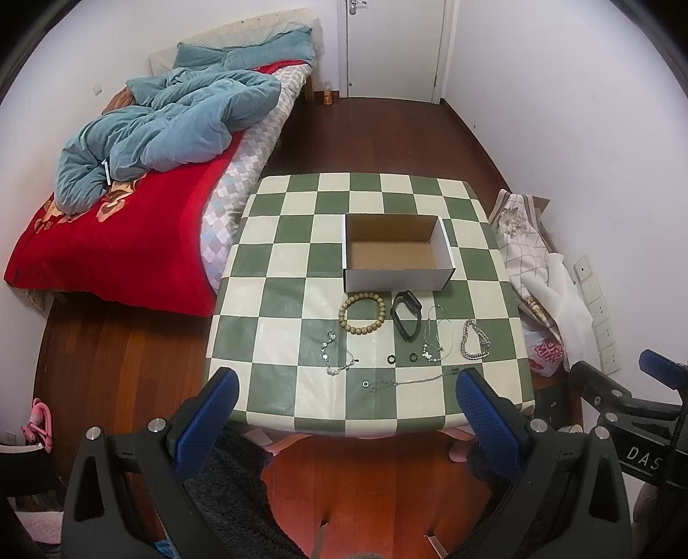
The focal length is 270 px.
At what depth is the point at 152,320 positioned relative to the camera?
0.895m

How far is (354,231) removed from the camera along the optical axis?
1.609 ft

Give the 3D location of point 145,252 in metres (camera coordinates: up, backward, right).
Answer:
(0.101, -0.520, -0.509)

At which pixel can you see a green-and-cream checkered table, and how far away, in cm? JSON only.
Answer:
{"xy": [280, 301], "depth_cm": 45.0}

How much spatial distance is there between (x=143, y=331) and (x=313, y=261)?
35.90 inches

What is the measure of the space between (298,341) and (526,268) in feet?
2.606

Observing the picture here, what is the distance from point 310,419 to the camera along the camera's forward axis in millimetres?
355

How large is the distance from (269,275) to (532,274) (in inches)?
32.24

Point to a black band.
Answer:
[406,315]

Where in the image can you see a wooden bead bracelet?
(362, 313)

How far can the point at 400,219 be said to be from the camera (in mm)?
463

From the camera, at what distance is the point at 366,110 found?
178.6 centimetres

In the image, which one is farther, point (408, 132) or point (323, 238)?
point (408, 132)

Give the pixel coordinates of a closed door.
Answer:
(394, 43)

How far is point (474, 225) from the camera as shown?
0.540 metres

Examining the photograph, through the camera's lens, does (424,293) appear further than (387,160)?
No

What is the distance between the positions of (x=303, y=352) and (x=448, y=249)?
292 mm

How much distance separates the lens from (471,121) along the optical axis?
1.474 meters

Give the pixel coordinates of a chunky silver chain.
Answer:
(474, 341)

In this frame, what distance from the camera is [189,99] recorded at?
0.693 m

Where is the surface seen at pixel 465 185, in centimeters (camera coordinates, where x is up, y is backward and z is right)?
(28.6, -61.4, 31.8)
